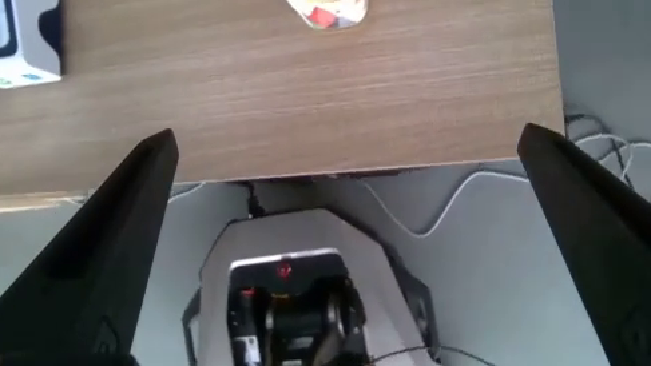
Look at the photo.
Operator: Does the spot at pixel (197, 222) or the spot at pixel (60, 168) sit farther from the camera?
Robot: spot at pixel (197, 222)
Operator: Please determine whether the spot at pixel (87, 214) is closer to the camera than the spot at pixel (487, 111).
Robot: yes
Operator: Depth check: which is nearer the camera, the spot at pixel (562, 343) or the spot at pixel (189, 96)?
Robot: spot at pixel (189, 96)
Operator: Estimate the true distance between the spot at pixel (562, 343) and the spot at pixel (87, 214). In inches, please. No need to be exact.
Robot: 47
Operator: For this image, is the spot at pixel (599, 55) less than 59 inches away from the camera?
Robot: yes
Operator: How far does the spot at pixel (60, 168) sit from the spot at pixel (197, 222)? In inches, please. No need to be exact.
Robot: 29
